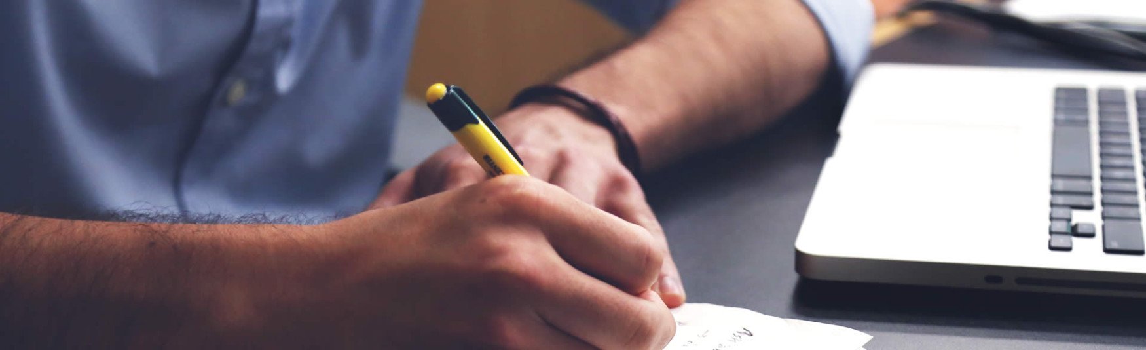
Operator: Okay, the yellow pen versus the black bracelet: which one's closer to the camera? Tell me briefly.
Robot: The yellow pen is nearer.
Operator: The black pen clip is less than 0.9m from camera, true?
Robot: Yes
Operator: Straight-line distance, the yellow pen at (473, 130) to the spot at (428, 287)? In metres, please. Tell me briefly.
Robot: About 0.070m, straight-line.
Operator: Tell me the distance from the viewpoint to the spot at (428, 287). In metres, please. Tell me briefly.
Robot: Maybe 0.528m.
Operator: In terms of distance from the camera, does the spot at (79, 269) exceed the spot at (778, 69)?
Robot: No
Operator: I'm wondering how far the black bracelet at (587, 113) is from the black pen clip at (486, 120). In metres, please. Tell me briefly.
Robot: ~0.222m
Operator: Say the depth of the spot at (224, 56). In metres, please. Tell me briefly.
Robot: Approximately 0.841m.
